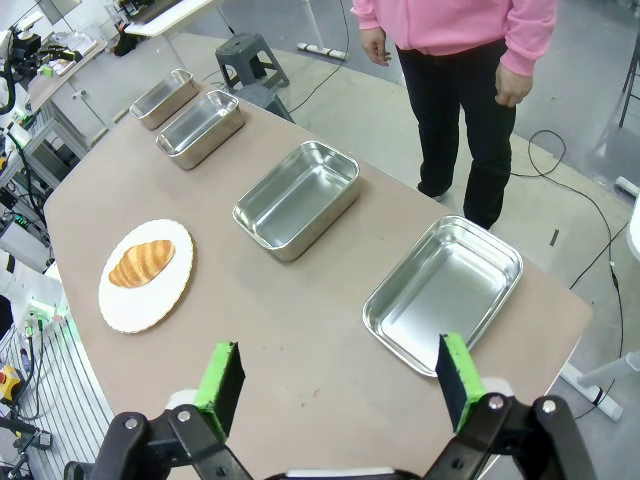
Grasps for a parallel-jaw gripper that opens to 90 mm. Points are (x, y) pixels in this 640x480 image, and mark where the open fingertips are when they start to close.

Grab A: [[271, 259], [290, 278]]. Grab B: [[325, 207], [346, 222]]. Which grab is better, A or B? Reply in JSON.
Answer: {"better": "B", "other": "finger_hits_object"}

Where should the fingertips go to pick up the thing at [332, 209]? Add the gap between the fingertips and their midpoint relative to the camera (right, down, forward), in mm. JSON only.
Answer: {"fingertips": [[237, 242], [262, 228]], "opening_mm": 45, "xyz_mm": [-109, -19, 549]}

